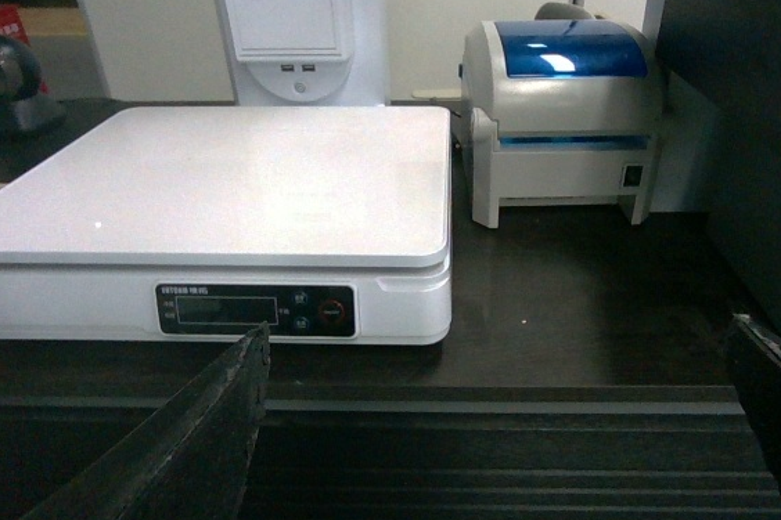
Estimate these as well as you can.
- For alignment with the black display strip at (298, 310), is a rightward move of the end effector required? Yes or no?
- No
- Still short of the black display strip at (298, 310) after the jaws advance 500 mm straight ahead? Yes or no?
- No
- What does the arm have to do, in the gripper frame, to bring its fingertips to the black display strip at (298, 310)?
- Left by 105 mm, then down by 165 mm, then forward by 209 mm
